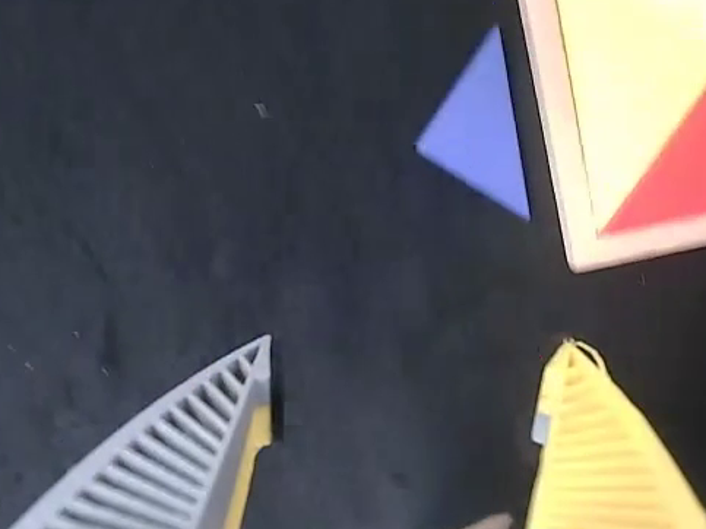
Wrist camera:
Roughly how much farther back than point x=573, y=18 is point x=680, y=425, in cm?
4.1 centimetres

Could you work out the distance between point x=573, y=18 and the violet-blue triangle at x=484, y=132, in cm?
4.5 centimetres

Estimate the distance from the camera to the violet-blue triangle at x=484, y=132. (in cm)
22.9 centimetres

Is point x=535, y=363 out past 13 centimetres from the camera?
yes

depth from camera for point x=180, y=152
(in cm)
23.7 centimetres

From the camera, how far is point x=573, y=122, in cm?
22.7 centimetres

